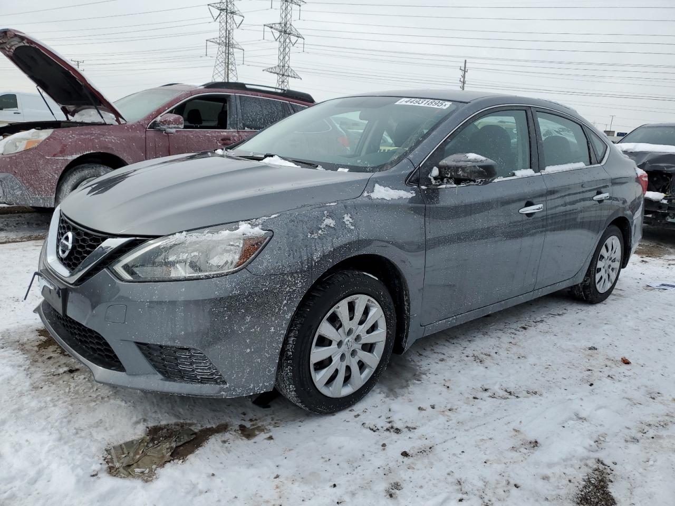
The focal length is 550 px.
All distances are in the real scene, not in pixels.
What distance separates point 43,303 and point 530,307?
3.54 metres

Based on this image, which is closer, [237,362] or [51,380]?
[237,362]

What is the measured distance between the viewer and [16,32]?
500cm

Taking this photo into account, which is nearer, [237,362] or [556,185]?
[237,362]

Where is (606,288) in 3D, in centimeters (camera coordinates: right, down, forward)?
(227, 30, 463)

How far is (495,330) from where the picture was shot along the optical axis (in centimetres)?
394

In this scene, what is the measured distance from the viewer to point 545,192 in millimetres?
3609

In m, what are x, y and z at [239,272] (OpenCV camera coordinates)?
(-0.40, 0.08, 2.21)

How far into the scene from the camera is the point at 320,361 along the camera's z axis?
8.41ft

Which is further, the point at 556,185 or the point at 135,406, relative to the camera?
the point at 556,185

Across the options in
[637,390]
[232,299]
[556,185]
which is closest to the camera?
[232,299]

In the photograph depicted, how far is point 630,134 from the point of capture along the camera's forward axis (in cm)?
930

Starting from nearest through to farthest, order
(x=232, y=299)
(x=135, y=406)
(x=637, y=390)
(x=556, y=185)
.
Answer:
(x=232, y=299)
(x=135, y=406)
(x=637, y=390)
(x=556, y=185)

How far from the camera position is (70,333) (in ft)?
8.29

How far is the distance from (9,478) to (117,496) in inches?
17.4

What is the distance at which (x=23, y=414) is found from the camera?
2.50 meters

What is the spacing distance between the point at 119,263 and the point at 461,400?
72.4 inches

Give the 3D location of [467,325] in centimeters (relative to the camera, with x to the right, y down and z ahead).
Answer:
(95, 53, 399)

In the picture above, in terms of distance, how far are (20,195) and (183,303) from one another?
4236 millimetres

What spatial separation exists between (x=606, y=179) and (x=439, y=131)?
193cm

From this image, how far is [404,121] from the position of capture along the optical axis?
3260mm

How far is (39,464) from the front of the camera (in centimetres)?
217

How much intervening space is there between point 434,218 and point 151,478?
1.81m
